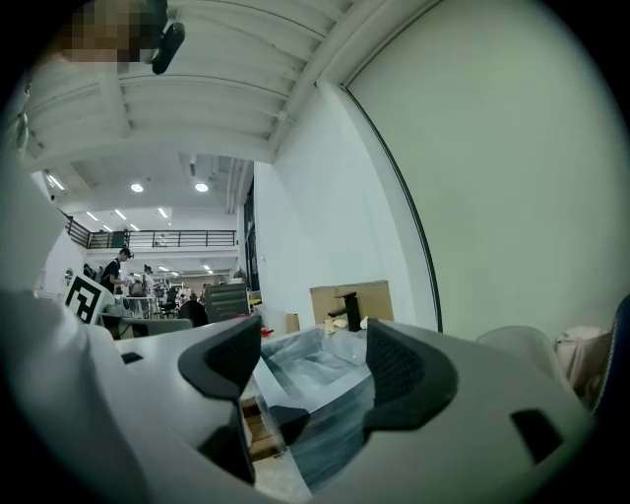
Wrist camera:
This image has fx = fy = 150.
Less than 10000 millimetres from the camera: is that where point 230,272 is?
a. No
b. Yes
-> b
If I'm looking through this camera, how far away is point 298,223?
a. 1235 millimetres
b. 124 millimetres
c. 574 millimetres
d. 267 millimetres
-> a
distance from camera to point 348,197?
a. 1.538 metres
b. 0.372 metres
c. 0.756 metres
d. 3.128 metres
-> c
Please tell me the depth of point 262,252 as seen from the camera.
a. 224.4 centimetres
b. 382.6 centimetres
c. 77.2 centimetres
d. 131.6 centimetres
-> a
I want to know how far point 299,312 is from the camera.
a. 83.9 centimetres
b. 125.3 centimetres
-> b
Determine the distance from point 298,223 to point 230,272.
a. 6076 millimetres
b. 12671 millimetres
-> a
